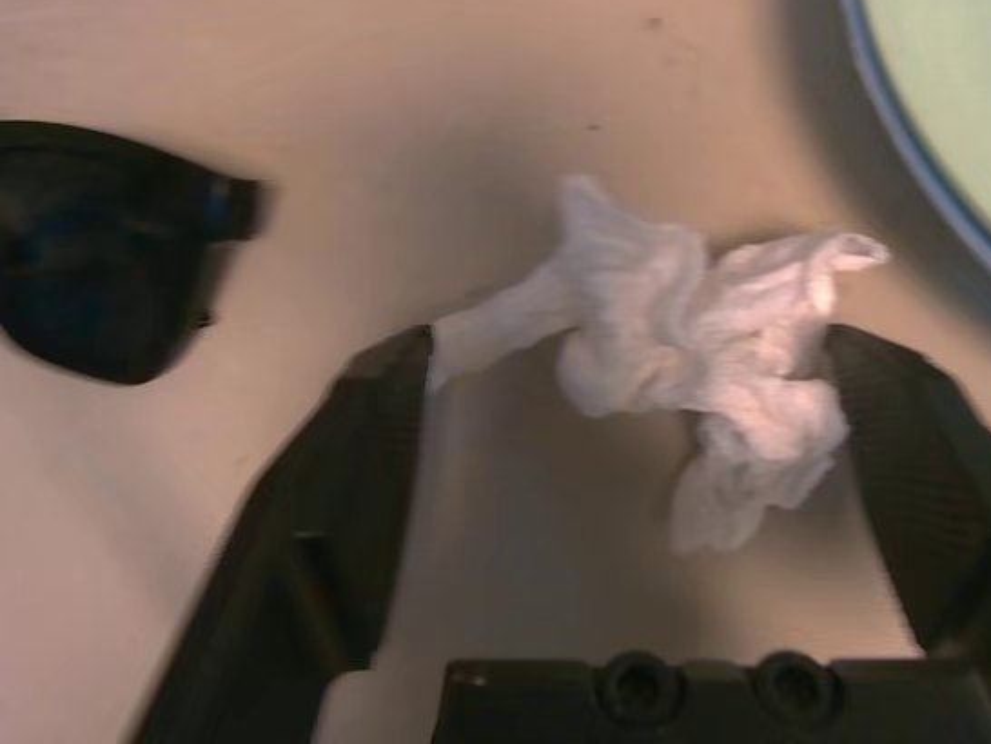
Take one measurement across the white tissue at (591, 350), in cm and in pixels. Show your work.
Actual span ≈ 7.7 cm
Edges: (448, 316), (841, 410)
Apparent span = sqrt((841 - 448)^2 + (410 - 316)^2) = 404 px
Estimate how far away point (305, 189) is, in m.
0.168
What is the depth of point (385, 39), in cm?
17.6
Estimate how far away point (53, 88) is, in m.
0.197
